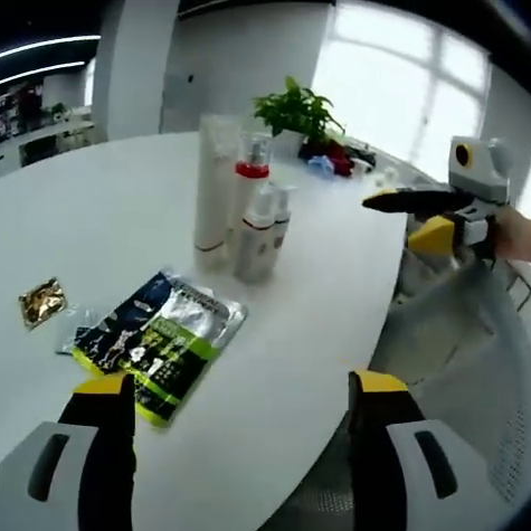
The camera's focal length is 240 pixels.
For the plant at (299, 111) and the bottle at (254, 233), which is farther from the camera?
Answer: the plant
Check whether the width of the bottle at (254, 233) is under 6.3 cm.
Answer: yep
